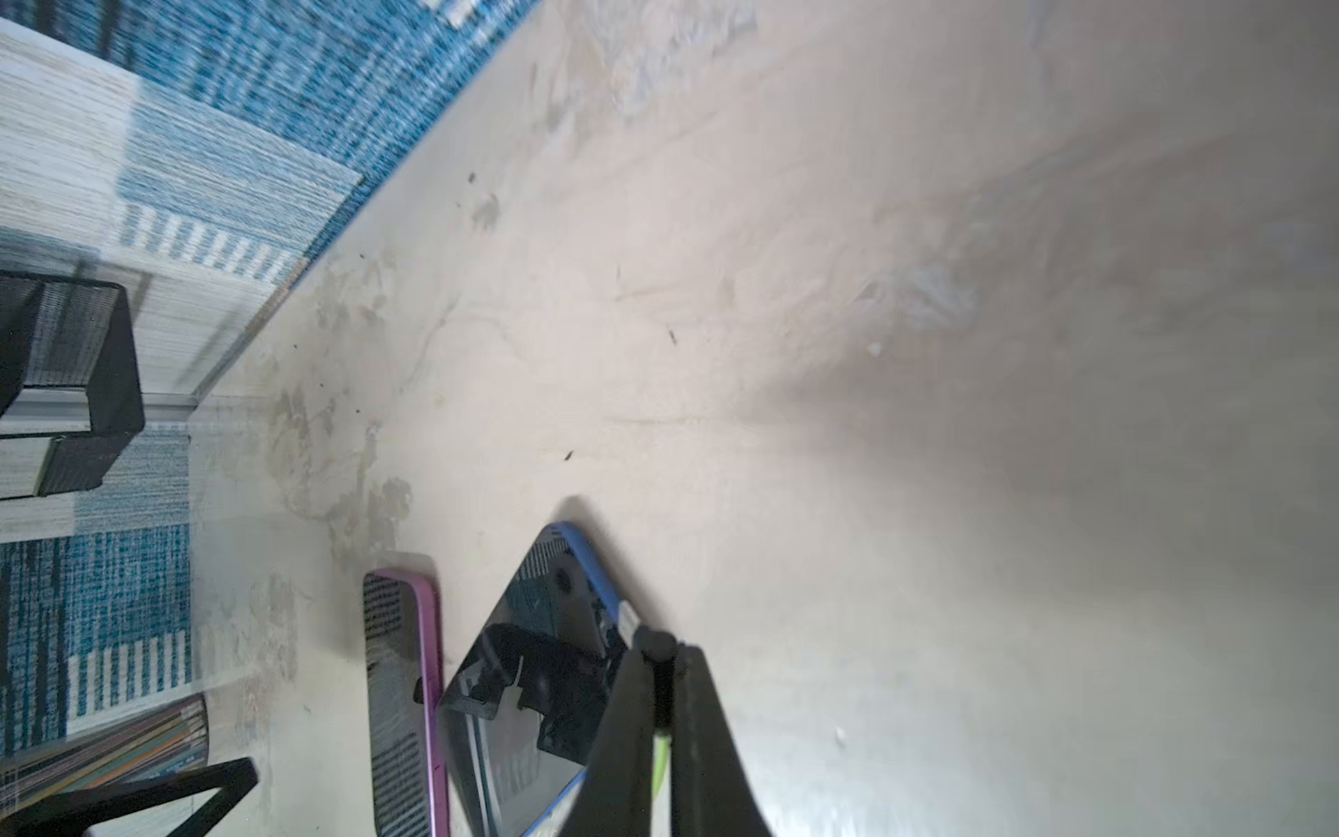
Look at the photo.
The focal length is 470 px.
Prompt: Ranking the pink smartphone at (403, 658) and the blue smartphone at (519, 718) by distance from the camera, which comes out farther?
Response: pink smartphone

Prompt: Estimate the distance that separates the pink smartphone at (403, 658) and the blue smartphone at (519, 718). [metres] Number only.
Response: 0.104

